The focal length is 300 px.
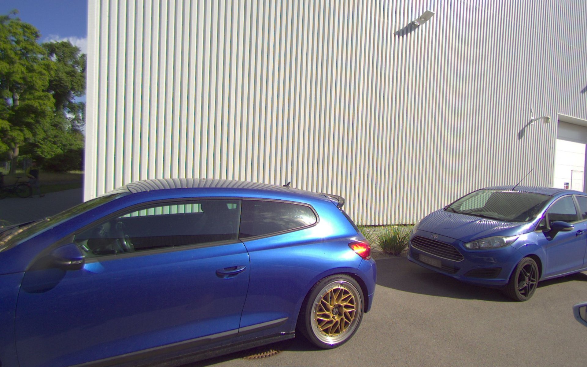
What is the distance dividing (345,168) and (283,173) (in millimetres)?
1847

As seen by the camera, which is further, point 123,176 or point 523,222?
point 123,176

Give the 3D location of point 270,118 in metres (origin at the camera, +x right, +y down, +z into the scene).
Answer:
(-0.63, -1.57, 7.35)

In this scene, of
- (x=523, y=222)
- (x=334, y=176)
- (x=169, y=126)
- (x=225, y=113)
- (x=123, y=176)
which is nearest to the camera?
(x=523, y=222)

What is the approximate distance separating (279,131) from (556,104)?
12.5 metres

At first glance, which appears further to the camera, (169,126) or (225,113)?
(225,113)

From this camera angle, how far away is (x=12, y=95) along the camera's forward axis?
35462 mm

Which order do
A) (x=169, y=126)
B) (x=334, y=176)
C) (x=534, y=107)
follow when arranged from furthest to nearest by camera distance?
1. (x=534, y=107)
2. (x=334, y=176)
3. (x=169, y=126)

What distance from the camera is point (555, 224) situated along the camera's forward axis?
161 inches

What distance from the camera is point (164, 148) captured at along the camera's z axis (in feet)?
20.9

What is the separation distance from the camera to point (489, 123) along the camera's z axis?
35.5 ft

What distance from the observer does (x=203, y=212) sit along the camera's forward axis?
235 cm

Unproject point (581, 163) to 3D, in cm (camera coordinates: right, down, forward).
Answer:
(1412, -105, 1489)

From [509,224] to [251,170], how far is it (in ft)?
16.7

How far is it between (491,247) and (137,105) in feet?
21.7

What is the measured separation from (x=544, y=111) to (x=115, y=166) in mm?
15263

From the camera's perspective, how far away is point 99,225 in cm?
191

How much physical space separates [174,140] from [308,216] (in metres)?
4.68

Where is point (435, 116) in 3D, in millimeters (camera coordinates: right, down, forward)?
(4502, -2139, 9697)

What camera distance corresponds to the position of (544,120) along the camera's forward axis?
444 inches

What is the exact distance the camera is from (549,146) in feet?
40.8

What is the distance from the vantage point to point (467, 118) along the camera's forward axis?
33.7 ft

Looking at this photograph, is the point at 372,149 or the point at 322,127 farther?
the point at 372,149
